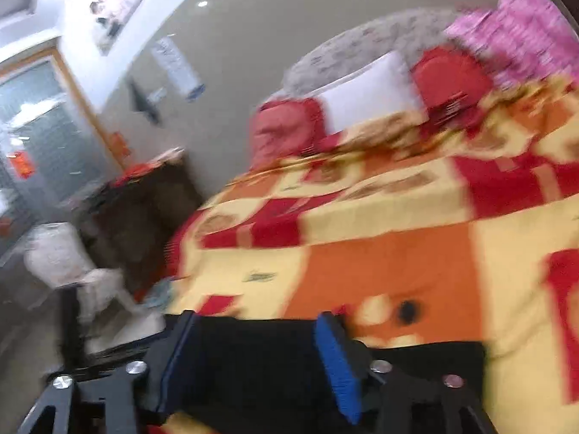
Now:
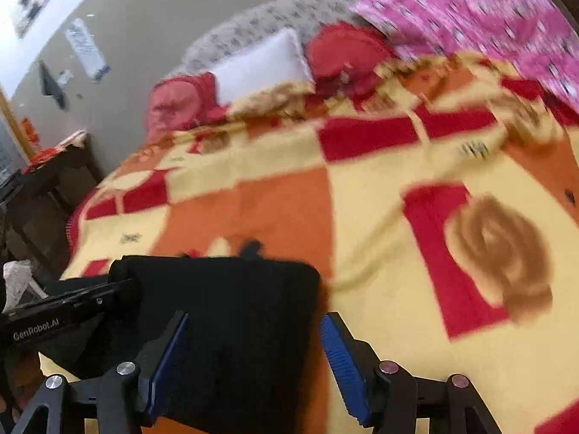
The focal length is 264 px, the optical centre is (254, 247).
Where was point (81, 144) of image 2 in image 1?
[178, 161]
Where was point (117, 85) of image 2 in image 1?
[214, 105]
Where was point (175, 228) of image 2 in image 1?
[316, 274]
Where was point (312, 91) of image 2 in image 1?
[422, 122]
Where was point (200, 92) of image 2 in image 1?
[309, 117]
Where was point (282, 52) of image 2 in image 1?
[389, 78]
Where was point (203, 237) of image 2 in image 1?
[352, 288]
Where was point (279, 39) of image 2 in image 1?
[384, 65]
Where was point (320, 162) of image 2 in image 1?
[464, 217]
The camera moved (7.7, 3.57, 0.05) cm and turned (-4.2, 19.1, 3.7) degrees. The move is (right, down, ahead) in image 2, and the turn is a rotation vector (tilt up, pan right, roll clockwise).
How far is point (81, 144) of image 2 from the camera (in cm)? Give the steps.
Same point in image 1: (178, 161)
Lens distortion: too large to triangulate
Depth by eye ≈ 155.9 cm
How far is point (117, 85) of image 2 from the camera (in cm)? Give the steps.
Same point in image 1: (214, 105)
Lens distortion: too large to triangulate
Depth by eye ≈ 126.5 cm
